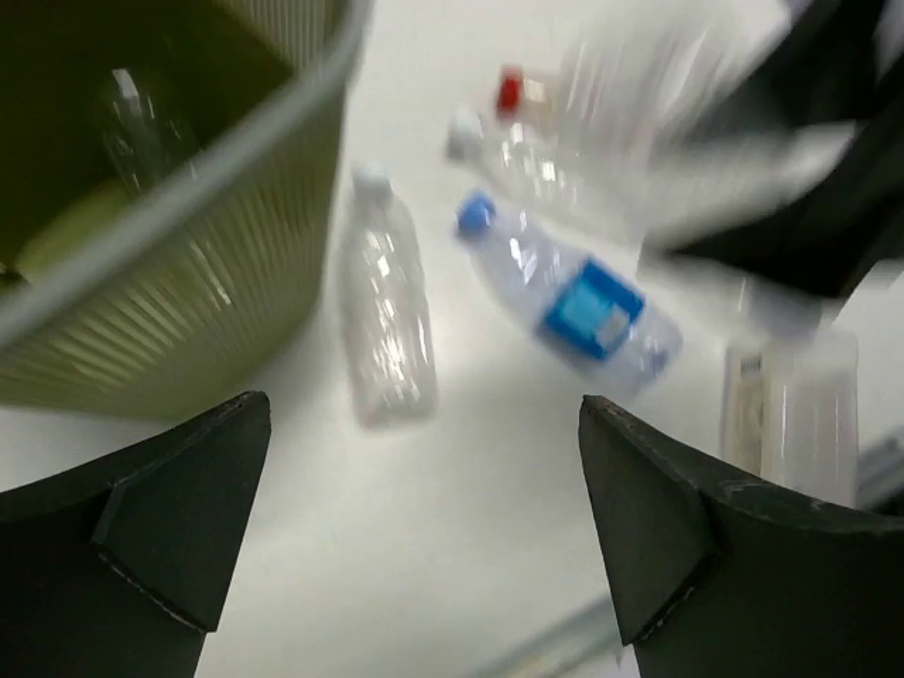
1. Assuming the axes x right, y down, z forward, what is the location of the bottle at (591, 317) in millimeters relative to the camera?
(126, -23, 467)
